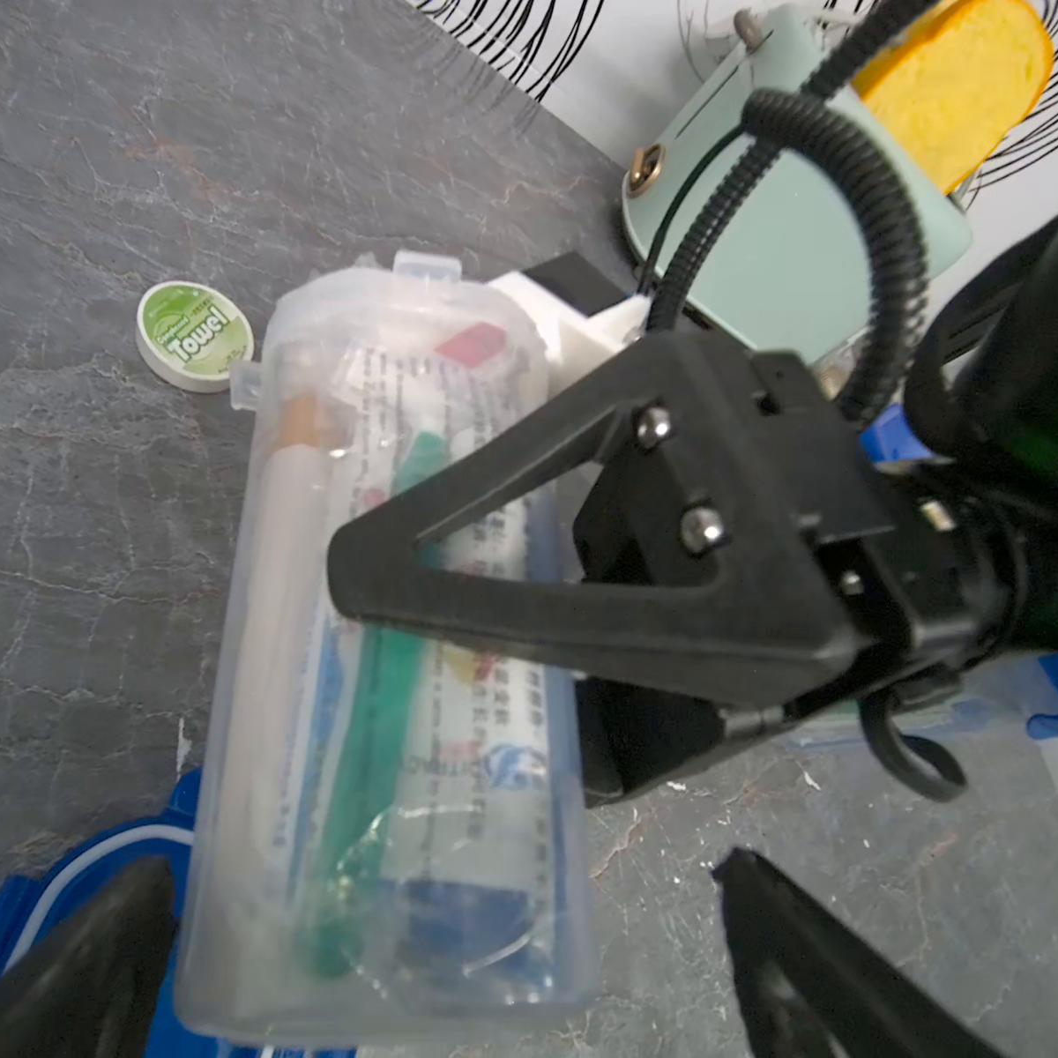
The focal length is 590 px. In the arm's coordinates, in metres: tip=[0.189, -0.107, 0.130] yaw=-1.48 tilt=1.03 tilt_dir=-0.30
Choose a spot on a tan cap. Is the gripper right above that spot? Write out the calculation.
Tan cap: pixel (307, 420)
Going straight down, the gripper lands at: (441, 870)
Offset right in the picture ≈ -0.026 m
Offset up in the picture ≈ 0.078 m
Picture right, in the arm's axes = (cos(yaw), sin(yaw)) = (cos(-1.48), sin(-1.48)) = (0.091, -0.996)
Picture up, in the arm's axes = (-sin(yaw), cos(yaw)) = (0.996, 0.091)
Move = offset right × picture right + offset up × picture up = -0.026 × (0.091, -0.996) + 0.078 × (0.996, 0.091) = (0.075, 0.033) m
Goal = tip + move = (0.189, -0.107) + (0.075, 0.033) = (0.264, -0.074) m
Length of the move = √(0.075² + 0.033²) = 0.082 m
Lined up (within 0.02 m)? 0.082 ≥ 0.02, so no
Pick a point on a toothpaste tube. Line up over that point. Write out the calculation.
Toothpaste tube: pixel (473, 740)
Going straight down, the gripper lands at: (441, 870)
Offset right in the picture ≈ 0.001 m
Offset up in the picture ≈ 0.017 m
Picture right, in the arm's axes = (cos(yaw), sin(yaw)) = (cos(-1.48), sin(-1.48)) = (0.091, -0.996)
Picture up, in the arm's axes = (-sin(yaw), cos(yaw)) = (0.996, 0.091)
Move = offset right × picture right + offset up × picture up = 0.001 × (0.091, -0.996) + 0.017 × (0.996, 0.091) = (0.017, 0.001) m
Goal = tip + move = (0.189, -0.107) + (0.017, 0.001) = (0.206, -0.106) m
Length of the move = √(0.017² + 0.001²) = 0.017 m
Lined up before the move (within 0.02 m)? 0.017 < 0.02, so yes
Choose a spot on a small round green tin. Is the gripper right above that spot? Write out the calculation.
Small round green tin: pixel (195, 336)
Going straight down, the gripper lands at: (441, 870)
Offset right in the picture ≈ -0.042 m
Offset up in the picture ≈ 0.180 m
Picture right, in the arm's axes = (cos(yaw), sin(yaw)) = (cos(-1.48), sin(-1.48)) = (0.091, -0.996)
Picture up, in the arm's axes = (-sin(yaw), cos(yaw)) = (0.996, 0.091)
Move = offset right × picture right + offset up × picture up = -0.042 × (0.091, -0.996) + 0.180 × (0.996, 0.091) = (0.175, 0.058) m
Goal = tip + move = (0.189, -0.107) + (0.175, 0.058) = (0.364, -0.049) m
Length of the move = √(0.175² + 0.058²) = 0.184 m
Lined up (within 0.02 m)? 0.184 ≥ 0.02, so no
